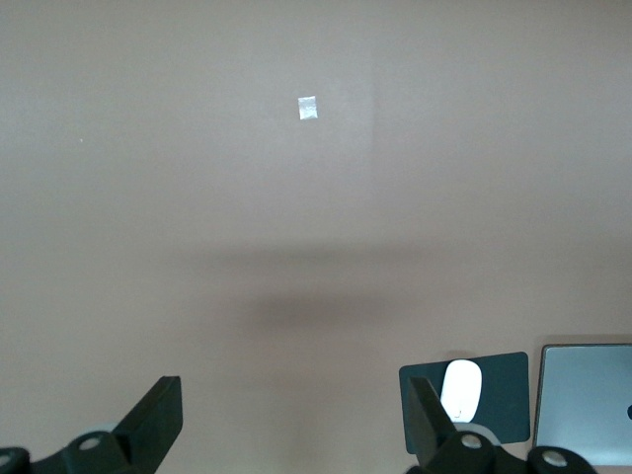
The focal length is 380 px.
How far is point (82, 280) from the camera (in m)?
0.587
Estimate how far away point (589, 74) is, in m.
0.524
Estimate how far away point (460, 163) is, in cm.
54.9
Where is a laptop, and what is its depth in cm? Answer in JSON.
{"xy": [585, 392], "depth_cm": 61.3}
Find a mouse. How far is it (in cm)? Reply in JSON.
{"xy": [464, 377], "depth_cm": 59.9}
